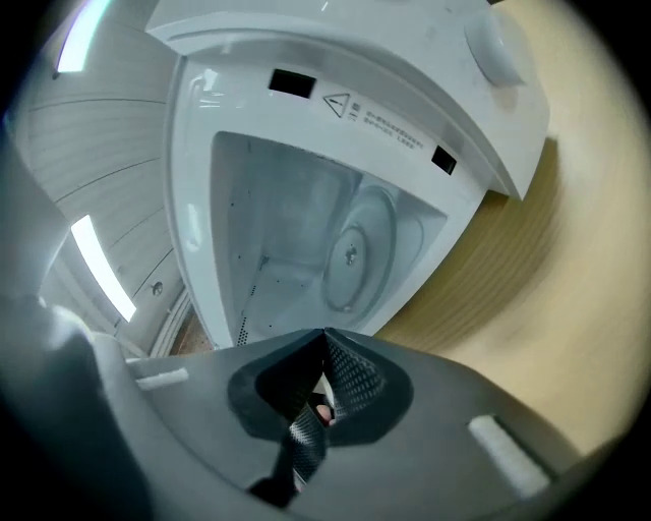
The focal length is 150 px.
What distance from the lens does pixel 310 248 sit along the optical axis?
0.404 metres

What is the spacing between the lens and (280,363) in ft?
0.210

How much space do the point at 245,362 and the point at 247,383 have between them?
0.046 ft

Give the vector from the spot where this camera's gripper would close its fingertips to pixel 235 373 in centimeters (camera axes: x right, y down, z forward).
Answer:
(-3.1, -0.5, -5.8)

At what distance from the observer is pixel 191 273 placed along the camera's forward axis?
0.112 m

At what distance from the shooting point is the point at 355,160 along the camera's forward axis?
7.7 centimetres

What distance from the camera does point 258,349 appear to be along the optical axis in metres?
0.070

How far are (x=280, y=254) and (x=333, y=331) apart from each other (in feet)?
1.100

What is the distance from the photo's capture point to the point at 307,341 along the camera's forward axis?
0.085m

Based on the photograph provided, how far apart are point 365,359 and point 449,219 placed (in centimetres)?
12.0

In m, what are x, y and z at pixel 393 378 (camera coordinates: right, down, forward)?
(0.028, 0.051, 0.052)

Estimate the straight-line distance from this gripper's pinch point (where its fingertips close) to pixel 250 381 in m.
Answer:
0.064

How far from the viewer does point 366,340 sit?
0.281ft

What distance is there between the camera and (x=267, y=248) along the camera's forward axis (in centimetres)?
38.4

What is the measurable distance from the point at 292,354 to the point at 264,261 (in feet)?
1.146

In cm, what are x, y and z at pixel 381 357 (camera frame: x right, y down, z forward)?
(2.8, 5.1, 6.7)

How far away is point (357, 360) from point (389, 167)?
4.30 inches

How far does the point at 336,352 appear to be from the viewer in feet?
0.286

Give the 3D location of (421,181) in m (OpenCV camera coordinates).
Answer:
(0.062, -0.049, 0.085)
